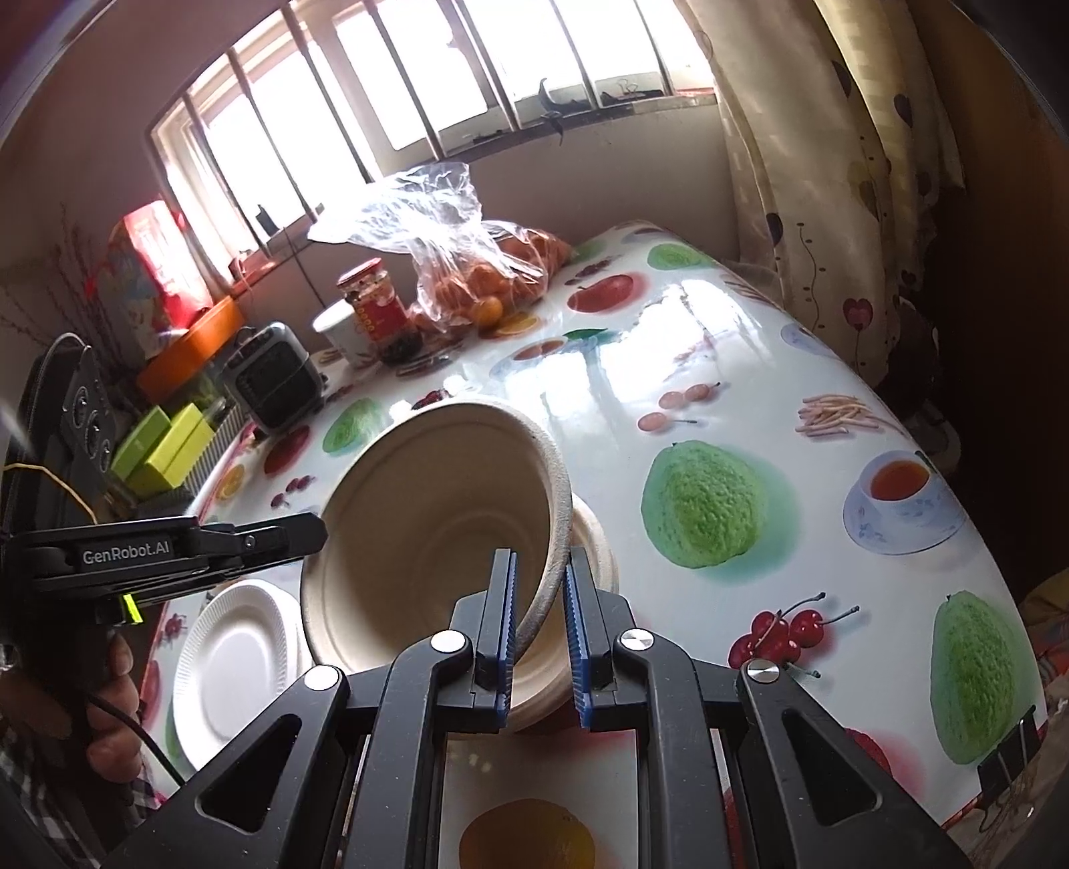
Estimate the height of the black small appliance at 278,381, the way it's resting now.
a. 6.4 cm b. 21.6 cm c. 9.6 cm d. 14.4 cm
d
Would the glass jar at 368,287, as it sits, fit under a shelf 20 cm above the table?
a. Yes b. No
a
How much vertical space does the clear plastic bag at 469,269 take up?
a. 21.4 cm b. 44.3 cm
a
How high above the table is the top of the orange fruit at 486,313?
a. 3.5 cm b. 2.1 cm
a
